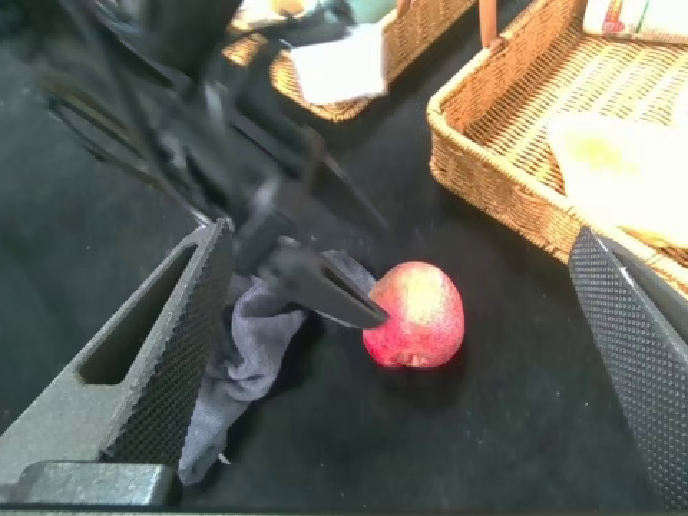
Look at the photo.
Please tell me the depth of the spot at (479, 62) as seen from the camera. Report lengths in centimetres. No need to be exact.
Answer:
36
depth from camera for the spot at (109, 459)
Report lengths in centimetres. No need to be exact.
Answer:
7
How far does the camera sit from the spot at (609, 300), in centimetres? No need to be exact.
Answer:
11
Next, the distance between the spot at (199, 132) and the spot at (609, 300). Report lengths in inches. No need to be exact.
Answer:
8
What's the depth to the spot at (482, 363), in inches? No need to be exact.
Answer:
13
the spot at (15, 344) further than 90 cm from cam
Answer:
No
